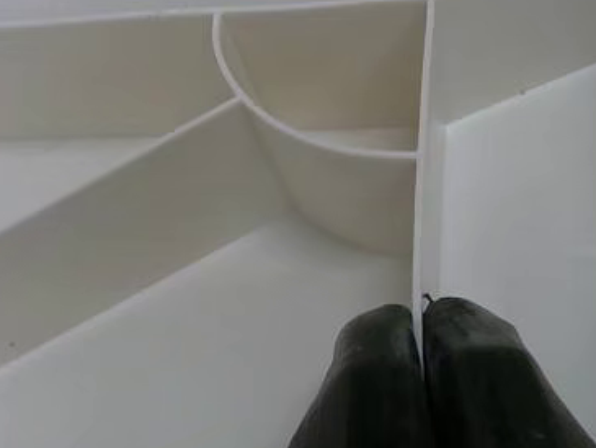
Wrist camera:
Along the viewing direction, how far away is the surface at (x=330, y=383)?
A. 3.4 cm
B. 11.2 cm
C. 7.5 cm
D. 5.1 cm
C
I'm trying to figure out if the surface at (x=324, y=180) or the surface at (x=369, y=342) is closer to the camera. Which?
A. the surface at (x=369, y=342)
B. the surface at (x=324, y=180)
A
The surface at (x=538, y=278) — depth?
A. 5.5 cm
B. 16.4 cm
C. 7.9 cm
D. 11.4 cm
D
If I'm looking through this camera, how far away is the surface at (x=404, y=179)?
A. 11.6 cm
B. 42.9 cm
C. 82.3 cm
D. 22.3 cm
A
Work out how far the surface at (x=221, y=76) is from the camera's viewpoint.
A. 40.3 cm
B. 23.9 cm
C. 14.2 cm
C
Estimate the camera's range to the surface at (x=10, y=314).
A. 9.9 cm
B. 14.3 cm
B
